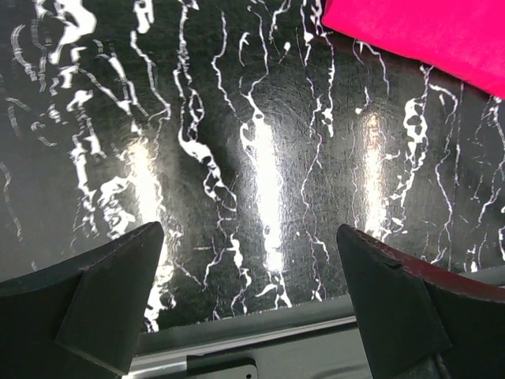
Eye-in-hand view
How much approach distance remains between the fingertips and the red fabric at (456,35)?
199 mm.
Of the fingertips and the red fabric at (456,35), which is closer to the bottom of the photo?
The fingertips.
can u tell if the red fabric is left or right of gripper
Right.
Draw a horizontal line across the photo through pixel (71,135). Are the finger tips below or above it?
Below.
